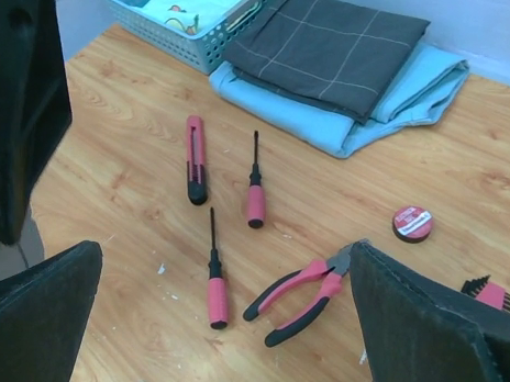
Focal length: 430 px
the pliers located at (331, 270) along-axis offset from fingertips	0.16 meters
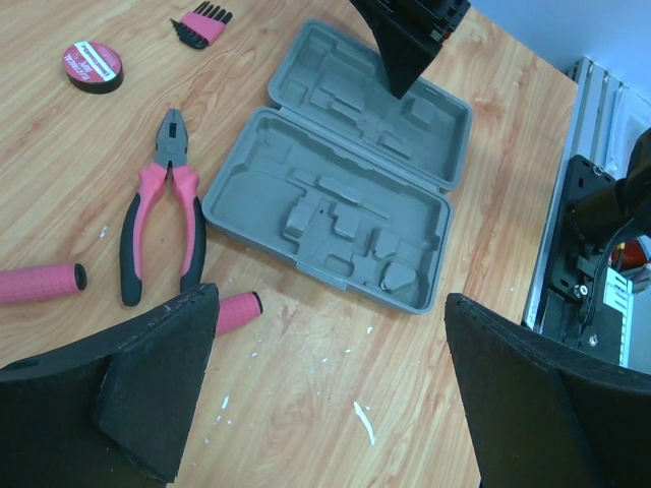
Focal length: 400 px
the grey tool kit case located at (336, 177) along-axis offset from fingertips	0.20 meters
